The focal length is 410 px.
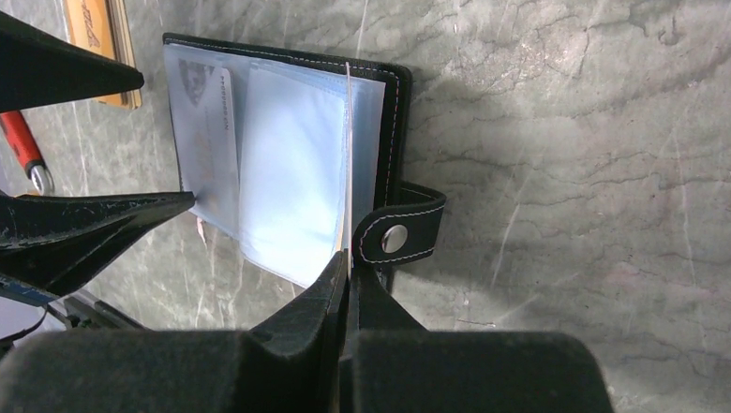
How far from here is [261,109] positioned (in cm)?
17.6

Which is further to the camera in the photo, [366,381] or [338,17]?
[338,17]

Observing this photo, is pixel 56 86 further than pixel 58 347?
Yes

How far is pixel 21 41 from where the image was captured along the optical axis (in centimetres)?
19.1

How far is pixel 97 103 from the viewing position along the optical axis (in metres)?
0.31

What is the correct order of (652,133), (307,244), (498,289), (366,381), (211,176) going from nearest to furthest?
(366,381) < (652,133) < (498,289) < (307,244) < (211,176)

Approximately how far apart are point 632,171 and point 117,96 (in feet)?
0.97

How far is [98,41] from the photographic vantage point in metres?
0.26

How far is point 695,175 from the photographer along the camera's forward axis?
0.10 metres

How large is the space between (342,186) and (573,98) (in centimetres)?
8.4

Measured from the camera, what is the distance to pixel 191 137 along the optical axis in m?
0.21

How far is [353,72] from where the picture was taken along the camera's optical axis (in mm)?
147

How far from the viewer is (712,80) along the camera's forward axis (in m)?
0.09

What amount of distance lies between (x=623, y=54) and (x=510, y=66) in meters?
0.03

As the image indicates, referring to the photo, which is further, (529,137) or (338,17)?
(338,17)

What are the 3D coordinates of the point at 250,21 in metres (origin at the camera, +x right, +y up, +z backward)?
(-0.052, 0.084, -0.183)

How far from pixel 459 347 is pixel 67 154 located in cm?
46.0

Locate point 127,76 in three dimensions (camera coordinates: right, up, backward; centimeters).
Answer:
(-14.1, 7.7, -24.0)

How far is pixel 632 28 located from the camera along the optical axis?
0.329 feet

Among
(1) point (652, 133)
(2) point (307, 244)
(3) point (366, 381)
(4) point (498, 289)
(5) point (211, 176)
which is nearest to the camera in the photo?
(3) point (366, 381)

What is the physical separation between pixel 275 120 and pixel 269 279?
0.10m

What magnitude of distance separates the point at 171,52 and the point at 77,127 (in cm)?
21.6

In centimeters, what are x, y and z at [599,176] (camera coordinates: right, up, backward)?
(6.5, 0.8, -11.3)
